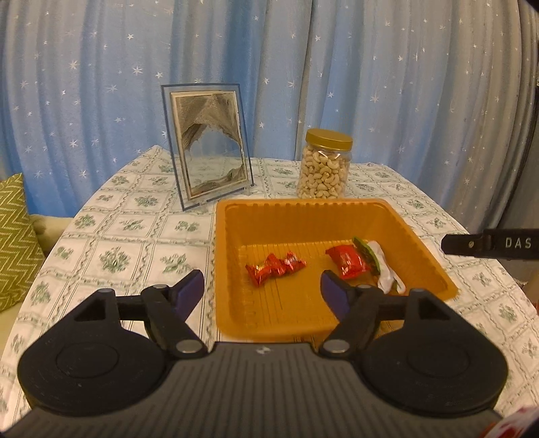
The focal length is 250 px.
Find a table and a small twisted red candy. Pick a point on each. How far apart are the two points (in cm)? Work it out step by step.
Table: pixel (111, 232), depth ≈ 36.4 cm
Small twisted red candy: pixel (275, 268), depth ≈ 31.6 cm
Offset in the image plane ≈ 26.9 cm
Depth offset = 36.4 - 31.6 = 4.8 cm
Total distance = √(offset in the image plane² + depth offset²) = √(26.9² + 4.8²) = 27.3 cm
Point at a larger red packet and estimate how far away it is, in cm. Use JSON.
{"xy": [349, 264], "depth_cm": 30.9}
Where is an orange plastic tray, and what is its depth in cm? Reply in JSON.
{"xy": [303, 209], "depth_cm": 36.5}
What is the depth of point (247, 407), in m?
0.040
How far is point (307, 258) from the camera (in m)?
0.356
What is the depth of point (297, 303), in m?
0.289
